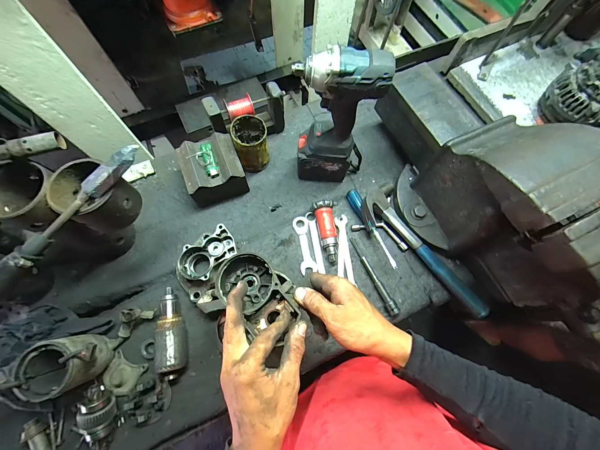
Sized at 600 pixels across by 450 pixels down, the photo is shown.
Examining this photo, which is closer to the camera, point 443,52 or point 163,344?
point 163,344

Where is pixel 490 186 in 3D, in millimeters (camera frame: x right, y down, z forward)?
(280, -56, 383)

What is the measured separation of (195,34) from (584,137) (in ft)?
7.943

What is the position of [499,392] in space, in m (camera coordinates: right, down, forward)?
(0.210, 0.176, 0.274)

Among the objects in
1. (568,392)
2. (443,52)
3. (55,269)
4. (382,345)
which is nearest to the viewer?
(382,345)

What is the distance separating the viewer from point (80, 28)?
27.35 inches

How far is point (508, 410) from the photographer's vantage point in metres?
0.269

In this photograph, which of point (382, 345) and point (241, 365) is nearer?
point (241, 365)

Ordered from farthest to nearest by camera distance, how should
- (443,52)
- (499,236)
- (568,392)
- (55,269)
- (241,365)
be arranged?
(568,392) → (443,52) → (55,269) → (499,236) → (241,365)

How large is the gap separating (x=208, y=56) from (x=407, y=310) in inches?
56.74

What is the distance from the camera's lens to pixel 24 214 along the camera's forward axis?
1.188 ft

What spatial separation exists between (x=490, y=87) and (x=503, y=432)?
2.661ft

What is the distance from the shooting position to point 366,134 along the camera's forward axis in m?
0.698

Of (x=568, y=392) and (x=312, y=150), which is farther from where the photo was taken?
(x=568, y=392)

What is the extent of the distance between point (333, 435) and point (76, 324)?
49.0cm

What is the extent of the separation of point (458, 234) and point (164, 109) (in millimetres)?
1073

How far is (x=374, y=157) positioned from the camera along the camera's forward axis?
2.195ft

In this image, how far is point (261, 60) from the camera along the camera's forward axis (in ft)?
4.330

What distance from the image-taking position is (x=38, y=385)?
409 mm

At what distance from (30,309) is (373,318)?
0.653 m

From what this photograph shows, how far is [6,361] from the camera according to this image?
44.1 centimetres

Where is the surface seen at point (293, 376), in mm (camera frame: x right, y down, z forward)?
(-8, 165, 284)

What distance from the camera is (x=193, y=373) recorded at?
20.26 inches
